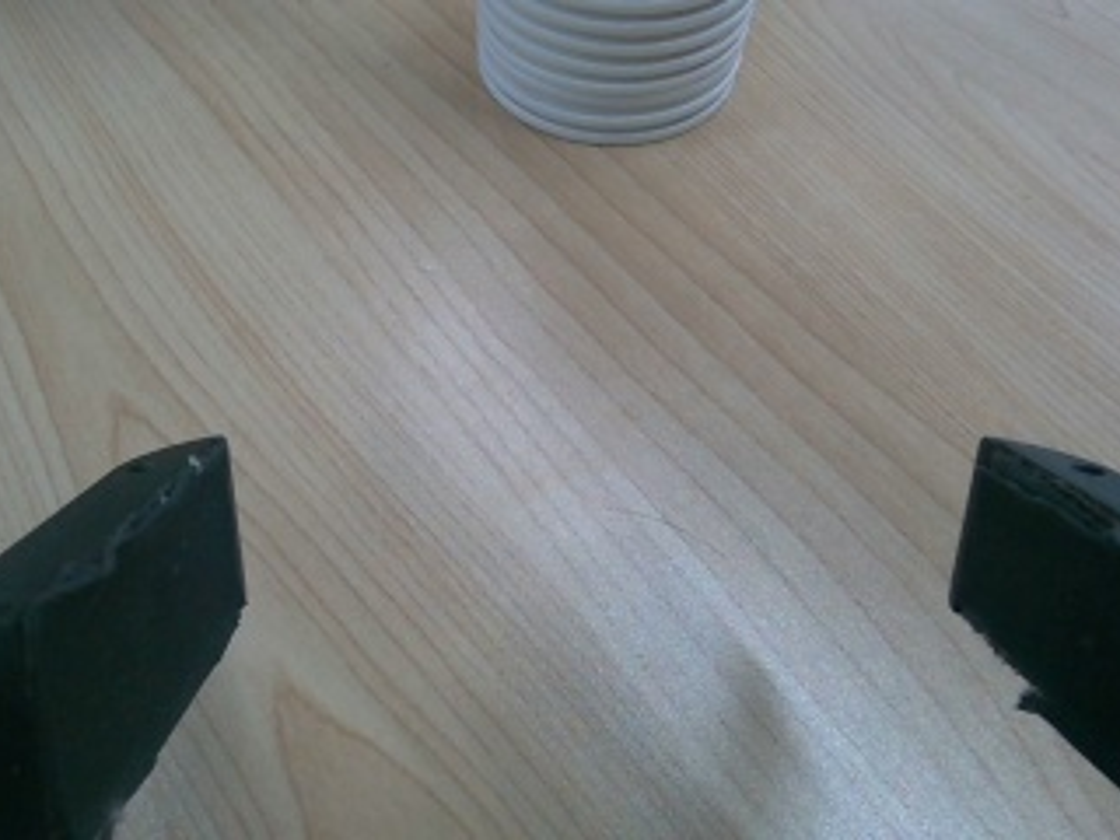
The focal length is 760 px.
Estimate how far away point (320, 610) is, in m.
0.14
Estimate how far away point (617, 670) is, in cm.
13.5
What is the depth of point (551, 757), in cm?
12.8
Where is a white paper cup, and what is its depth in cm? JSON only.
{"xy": [614, 71], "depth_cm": 18.0}
